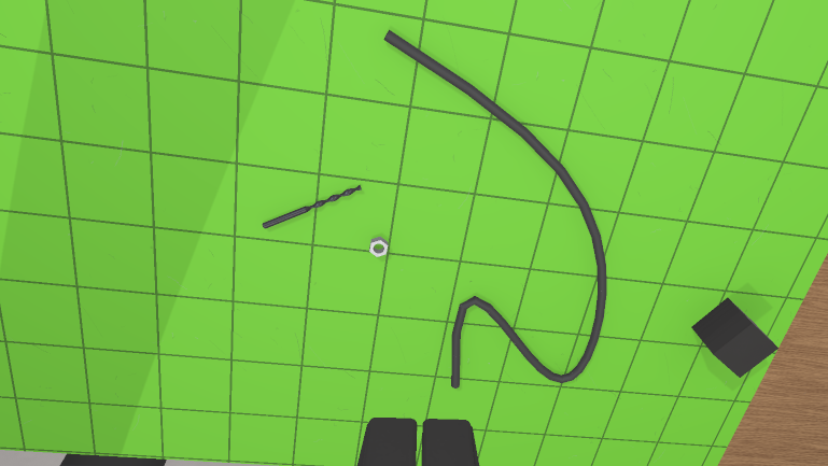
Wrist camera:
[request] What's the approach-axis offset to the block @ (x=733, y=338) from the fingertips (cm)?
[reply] 23.7 cm more.
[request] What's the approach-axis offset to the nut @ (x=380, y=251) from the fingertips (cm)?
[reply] 24.1 cm more.
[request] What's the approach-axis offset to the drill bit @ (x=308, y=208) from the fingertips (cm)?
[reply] 23.5 cm more.
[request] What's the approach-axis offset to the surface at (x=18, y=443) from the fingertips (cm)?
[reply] 23.6 cm more.
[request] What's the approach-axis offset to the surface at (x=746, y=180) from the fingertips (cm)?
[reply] 25.8 cm more.
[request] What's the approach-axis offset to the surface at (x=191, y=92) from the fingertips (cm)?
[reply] 22.8 cm more.
